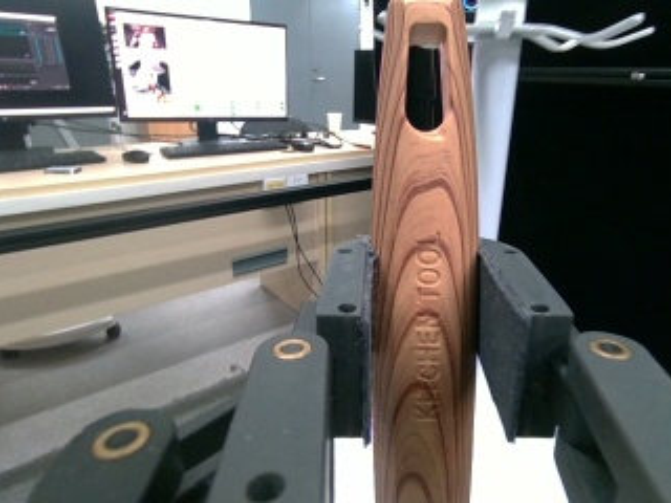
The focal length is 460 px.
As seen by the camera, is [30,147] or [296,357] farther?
[30,147]

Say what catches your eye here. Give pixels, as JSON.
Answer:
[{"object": "wooden desk", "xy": [89, 210]}]

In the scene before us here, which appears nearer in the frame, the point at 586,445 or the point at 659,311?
the point at 586,445

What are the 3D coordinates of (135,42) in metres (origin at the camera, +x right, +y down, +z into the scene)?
(-0.626, -0.657, 1.475)

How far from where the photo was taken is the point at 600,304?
112.1cm

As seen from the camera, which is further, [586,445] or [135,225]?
[135,225]

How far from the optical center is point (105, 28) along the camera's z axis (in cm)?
142.5

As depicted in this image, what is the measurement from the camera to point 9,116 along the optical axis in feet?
4.54

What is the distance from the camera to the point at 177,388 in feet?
4.98

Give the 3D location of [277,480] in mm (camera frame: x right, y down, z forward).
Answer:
(-6, 24, 48)

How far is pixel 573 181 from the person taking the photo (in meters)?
1.11

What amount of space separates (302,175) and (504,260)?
1450 mm

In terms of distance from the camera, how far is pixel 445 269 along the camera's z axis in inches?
3.68

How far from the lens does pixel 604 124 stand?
101.3 centimetres

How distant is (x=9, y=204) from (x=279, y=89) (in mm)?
982

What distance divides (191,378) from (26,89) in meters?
1.00

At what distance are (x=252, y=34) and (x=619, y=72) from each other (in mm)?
1207

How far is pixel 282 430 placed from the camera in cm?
5.4
